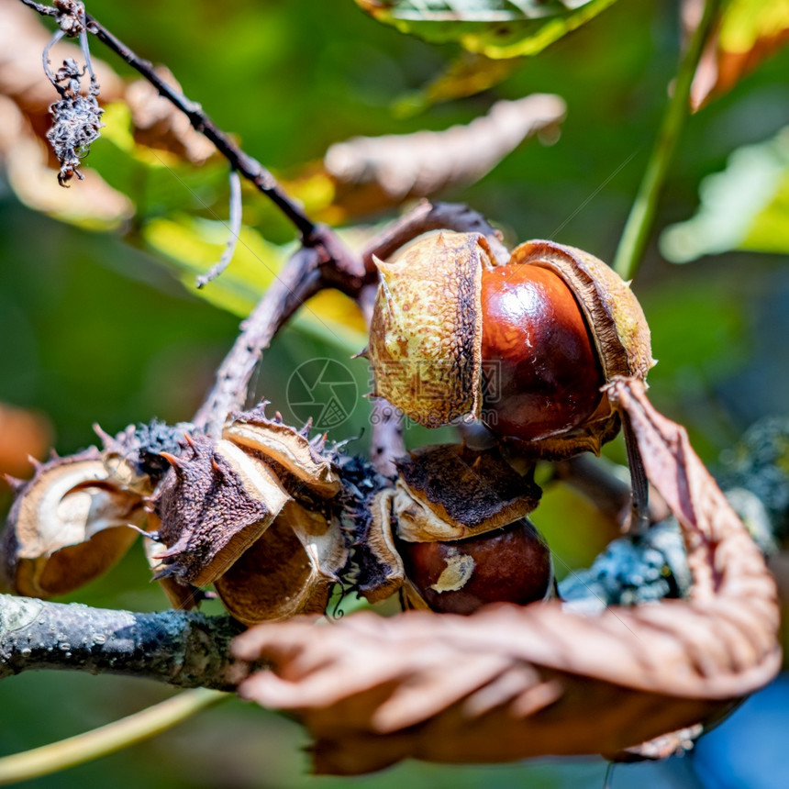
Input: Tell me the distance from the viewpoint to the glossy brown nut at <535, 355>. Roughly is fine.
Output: 21 centimetres
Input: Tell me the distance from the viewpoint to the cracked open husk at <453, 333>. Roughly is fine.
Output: 21 centimetres
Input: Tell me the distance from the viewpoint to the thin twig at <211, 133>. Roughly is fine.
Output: 22 centimetres
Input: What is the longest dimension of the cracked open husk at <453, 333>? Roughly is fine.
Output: 5 centimetres
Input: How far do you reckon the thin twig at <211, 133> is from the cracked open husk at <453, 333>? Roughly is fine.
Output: 6 centimetres
